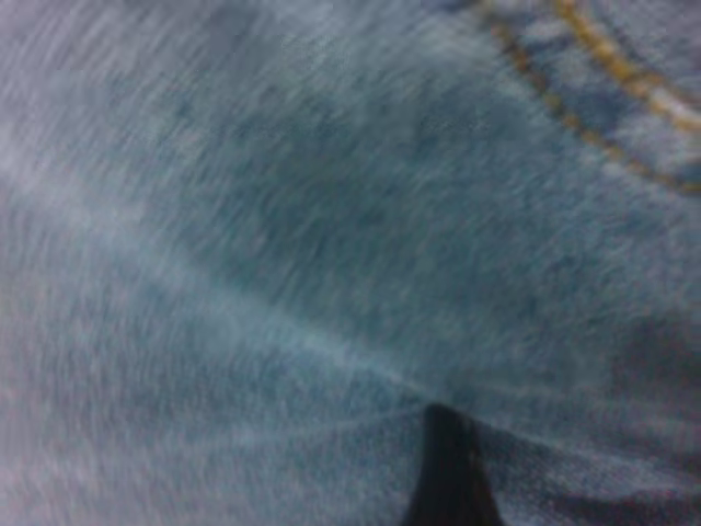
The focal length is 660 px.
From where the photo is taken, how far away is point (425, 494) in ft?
0.301

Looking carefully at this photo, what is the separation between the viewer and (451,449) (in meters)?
0.103

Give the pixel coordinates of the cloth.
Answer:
(330,242)

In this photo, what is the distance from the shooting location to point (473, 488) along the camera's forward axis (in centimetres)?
9.3
